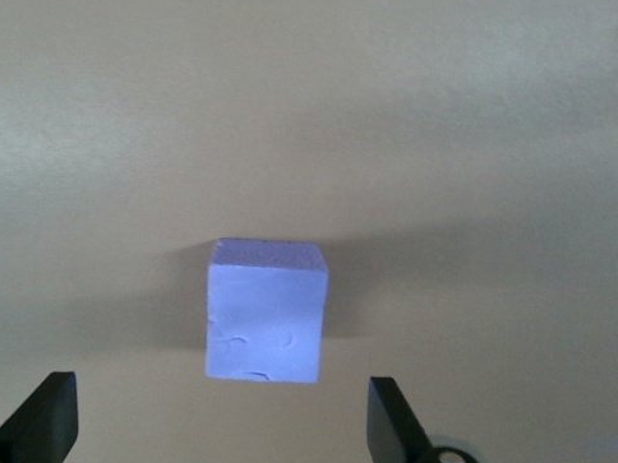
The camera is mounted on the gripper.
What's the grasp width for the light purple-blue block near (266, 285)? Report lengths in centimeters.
~5.6 centimeters
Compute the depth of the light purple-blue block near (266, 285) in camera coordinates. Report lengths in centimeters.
~24.5 centimeters
